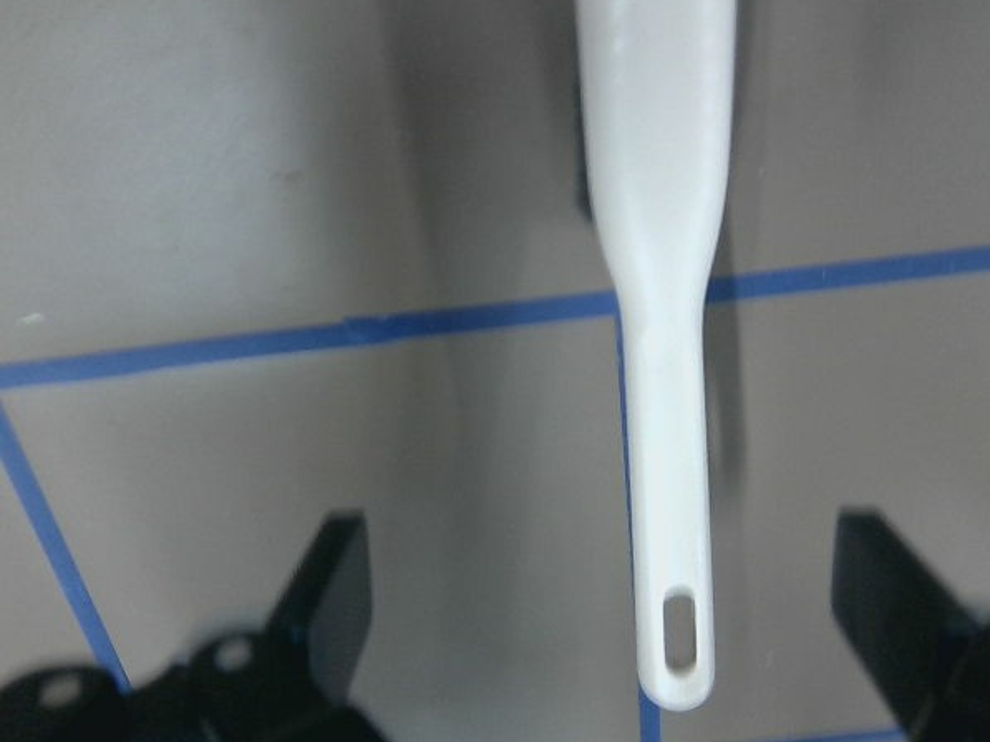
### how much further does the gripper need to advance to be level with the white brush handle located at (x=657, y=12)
37 millimetres ahead.

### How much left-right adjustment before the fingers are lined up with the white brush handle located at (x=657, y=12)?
Just about 13 millimetres to the right.

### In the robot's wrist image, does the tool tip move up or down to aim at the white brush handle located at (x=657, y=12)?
Move up in the image.

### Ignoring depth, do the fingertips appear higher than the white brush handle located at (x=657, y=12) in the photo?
No.

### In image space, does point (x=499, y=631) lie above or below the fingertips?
In the picture, point (x=499, y=631) is below the fingertips.

